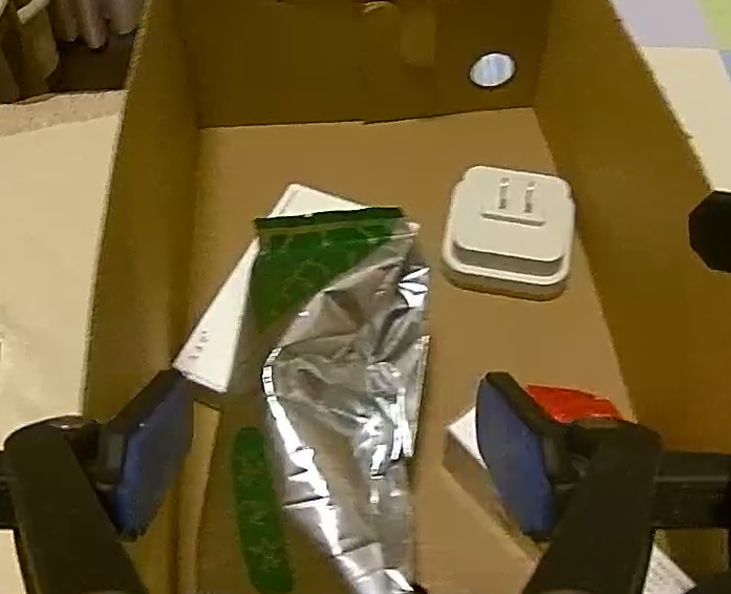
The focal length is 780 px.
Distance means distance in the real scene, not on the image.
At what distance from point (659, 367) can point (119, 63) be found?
1569 millimetres

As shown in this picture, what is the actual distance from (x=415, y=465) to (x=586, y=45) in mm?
216

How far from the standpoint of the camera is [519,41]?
421mm

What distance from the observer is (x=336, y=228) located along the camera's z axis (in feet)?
1.091

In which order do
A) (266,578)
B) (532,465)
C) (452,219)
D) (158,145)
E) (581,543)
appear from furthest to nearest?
(452,219) > (158,145) > (266,578) > (532,465) > (581,543)

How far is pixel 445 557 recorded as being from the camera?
318 mm

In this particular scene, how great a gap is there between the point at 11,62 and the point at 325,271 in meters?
1.222

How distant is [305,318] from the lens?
298 millimetres

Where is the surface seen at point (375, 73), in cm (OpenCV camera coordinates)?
(0.6, -12.6, 43.3)

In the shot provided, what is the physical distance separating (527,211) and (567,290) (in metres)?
0.046

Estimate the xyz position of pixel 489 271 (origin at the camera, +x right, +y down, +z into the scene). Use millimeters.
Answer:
(61, -12, 383)

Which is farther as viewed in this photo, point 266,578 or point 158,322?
point 158,322

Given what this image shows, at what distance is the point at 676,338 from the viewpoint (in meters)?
0.300

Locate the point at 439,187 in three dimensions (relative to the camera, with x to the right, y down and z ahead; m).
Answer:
(0.042, -0.061, 0.434)

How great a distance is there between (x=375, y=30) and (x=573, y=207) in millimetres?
143

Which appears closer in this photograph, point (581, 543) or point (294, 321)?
point (581, 543)

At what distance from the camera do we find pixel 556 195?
38.8 centimetres

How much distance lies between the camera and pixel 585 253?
40.2 cm

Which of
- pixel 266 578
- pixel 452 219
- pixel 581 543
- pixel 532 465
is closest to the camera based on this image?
pixel 581 543

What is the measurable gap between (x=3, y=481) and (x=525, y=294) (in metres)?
0.323

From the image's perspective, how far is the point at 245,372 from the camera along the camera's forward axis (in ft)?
0.980

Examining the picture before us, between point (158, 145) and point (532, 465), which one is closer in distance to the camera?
point (532, 465)

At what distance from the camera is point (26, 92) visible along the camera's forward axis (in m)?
1.397
